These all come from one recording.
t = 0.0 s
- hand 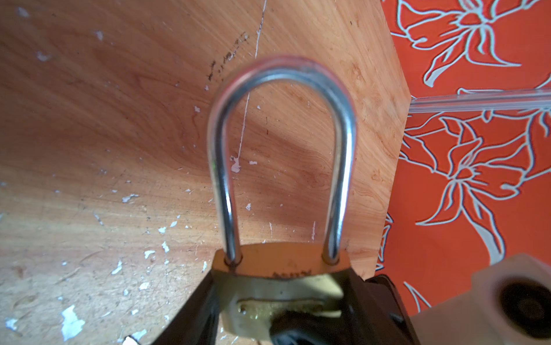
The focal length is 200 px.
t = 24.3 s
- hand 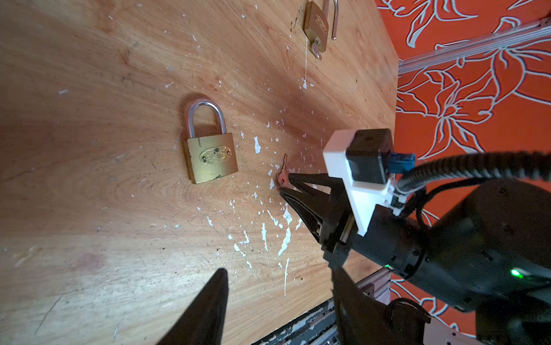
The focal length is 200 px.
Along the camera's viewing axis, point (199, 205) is 19.8 cm out.
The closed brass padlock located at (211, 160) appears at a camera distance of 18.7 cm.
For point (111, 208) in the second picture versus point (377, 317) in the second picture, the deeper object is point (111, 208) in the second picture.
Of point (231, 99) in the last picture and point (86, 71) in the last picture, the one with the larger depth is point (231, 99) in the last picture.
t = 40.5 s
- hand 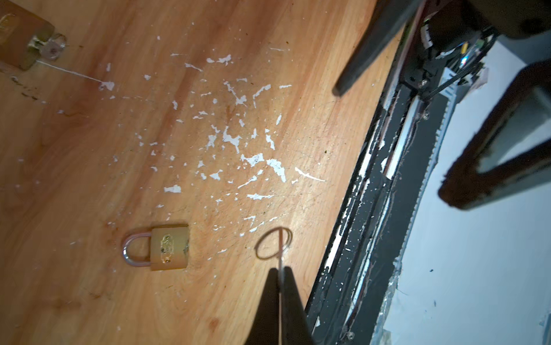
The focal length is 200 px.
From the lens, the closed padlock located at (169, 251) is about 24.0 cm away.
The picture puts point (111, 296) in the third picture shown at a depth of 24.4 cm.
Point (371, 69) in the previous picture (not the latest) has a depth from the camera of 52.3 cm.
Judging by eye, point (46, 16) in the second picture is 12.3 cm from the camera.
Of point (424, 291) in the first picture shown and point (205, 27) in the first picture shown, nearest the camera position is point (205, 27) in the first picture shown.
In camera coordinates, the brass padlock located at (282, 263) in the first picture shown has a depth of 8.1 cm.
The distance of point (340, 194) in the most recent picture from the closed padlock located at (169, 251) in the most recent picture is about 24.3 cm.
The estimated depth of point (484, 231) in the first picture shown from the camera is 49.1 cm.
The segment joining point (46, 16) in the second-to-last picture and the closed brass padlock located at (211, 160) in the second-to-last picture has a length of 13.3 cm.
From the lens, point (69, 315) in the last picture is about 23.6 cm away.
